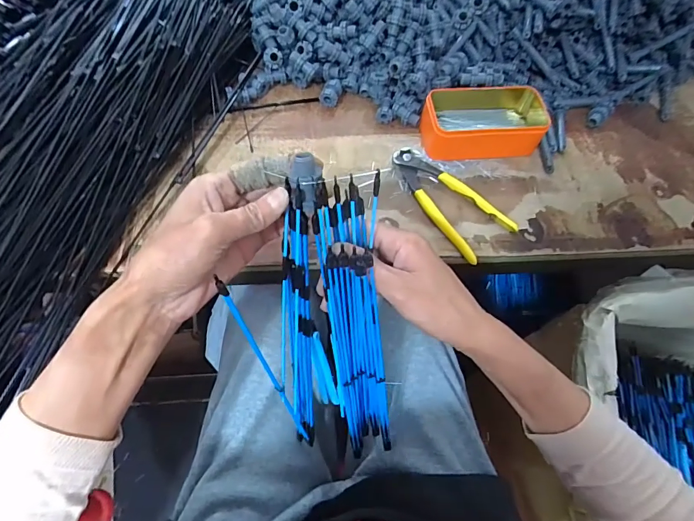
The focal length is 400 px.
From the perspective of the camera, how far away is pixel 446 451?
439 millimetres

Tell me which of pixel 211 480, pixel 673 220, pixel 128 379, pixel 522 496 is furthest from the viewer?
pixel 522 496

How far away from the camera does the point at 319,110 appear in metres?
0.531

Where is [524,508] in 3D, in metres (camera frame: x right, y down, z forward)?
(0.264, 0.368, 0.600)

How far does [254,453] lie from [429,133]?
0.412 m

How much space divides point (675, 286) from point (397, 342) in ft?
1.092

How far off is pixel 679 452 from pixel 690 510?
0.409 m

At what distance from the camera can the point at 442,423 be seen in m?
0.448

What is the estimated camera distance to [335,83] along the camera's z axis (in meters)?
0.523

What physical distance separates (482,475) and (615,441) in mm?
180

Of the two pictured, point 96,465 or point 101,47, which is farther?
point 101,47

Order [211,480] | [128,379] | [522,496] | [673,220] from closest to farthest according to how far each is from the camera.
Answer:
[128,379]
[211,480]
[673,220]
[522,496]

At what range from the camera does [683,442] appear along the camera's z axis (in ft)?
1.981

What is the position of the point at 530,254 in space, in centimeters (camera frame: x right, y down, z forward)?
(20.5, -0.7, 45.3)

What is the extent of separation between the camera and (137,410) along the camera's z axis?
40.40 inches

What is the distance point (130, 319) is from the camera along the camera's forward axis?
0.848ft

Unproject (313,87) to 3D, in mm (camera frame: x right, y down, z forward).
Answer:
(-46, -234, 548)

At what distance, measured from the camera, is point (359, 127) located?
0.524 meters

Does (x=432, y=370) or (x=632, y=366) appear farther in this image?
(x=632, y=366)

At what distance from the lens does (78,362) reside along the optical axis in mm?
259

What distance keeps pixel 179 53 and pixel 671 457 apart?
2.864 ft

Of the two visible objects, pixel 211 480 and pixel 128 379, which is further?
pixel 211 480

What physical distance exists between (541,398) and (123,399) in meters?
0.303
